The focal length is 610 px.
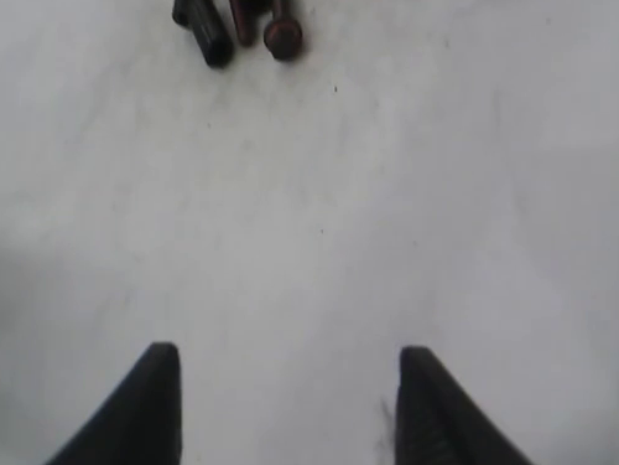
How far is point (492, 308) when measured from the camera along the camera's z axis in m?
0.207

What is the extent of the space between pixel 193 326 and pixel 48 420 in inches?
3.40

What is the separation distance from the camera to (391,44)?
0.249 m

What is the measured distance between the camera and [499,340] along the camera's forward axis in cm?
20.4

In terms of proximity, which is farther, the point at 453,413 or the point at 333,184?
the point at 333,184

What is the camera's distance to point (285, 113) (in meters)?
0.266

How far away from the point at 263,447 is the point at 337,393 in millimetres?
36

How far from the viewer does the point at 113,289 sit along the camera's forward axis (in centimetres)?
28.7

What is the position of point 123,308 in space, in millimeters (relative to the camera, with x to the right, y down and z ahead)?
(-84, 34, 281)

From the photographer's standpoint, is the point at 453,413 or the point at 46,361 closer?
the point at 453,413

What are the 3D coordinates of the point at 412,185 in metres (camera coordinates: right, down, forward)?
(0.038, -0.017, 0.231)

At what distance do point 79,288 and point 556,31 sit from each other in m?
0.231

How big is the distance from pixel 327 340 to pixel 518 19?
0.449 feet

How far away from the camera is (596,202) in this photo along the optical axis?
0.200 m

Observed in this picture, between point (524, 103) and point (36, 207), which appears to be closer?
point (524, 103)

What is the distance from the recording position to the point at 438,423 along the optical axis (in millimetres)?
98

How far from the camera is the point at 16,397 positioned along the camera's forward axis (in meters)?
0.299
